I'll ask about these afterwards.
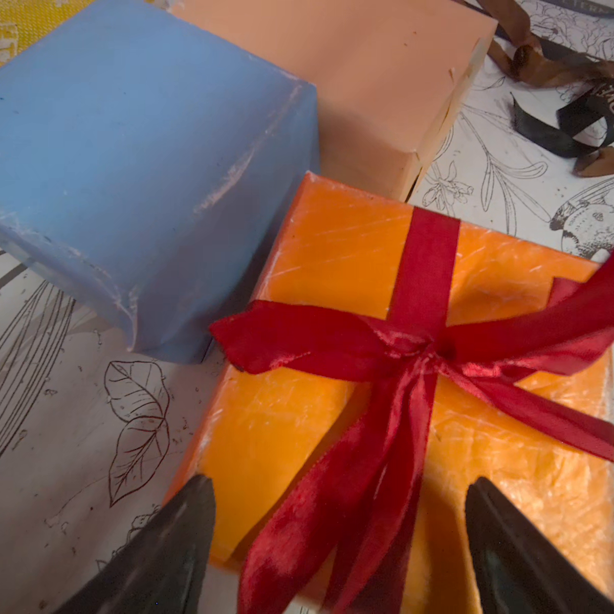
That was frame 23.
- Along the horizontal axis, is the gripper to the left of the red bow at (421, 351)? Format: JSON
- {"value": true}
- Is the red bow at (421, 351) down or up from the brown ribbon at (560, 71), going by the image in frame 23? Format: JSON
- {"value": "down"}
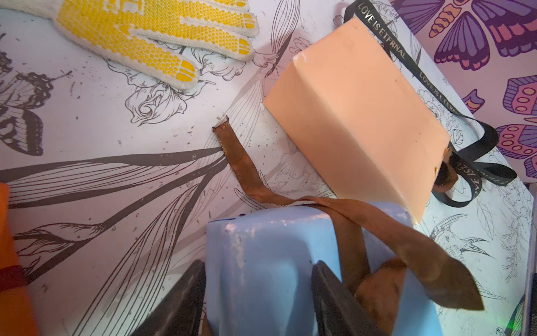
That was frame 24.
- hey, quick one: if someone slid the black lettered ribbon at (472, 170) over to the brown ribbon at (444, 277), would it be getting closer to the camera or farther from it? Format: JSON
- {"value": "closer"}
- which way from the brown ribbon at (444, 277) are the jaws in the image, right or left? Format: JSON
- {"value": "left"}
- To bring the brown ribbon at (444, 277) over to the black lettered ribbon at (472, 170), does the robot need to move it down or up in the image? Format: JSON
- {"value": "up"}
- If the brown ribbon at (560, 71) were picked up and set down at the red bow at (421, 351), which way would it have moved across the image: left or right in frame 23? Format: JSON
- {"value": "left"}
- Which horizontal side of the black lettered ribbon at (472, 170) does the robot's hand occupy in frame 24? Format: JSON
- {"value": "left"}
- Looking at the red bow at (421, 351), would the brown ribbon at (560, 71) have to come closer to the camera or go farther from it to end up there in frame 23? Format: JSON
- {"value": "closer"}
